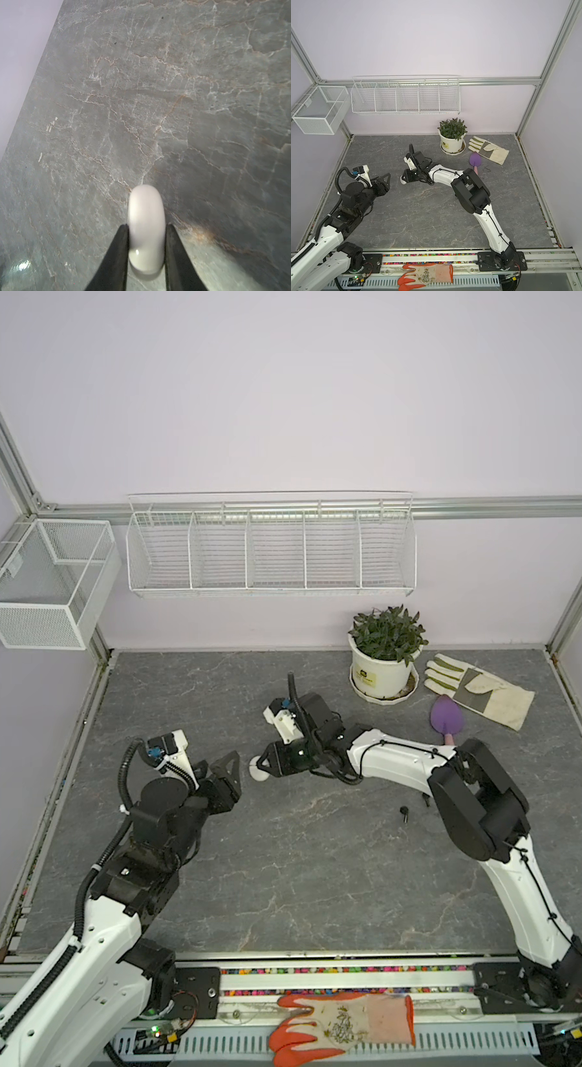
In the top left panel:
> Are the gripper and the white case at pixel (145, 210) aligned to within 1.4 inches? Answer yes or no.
yes
